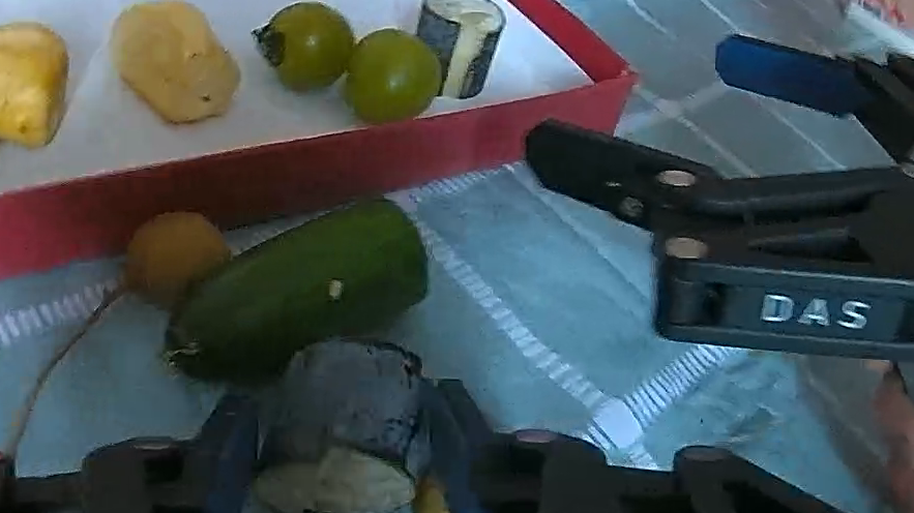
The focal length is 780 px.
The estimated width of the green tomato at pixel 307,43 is 0.033 meters.
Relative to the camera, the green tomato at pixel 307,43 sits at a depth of 0.283 meters.
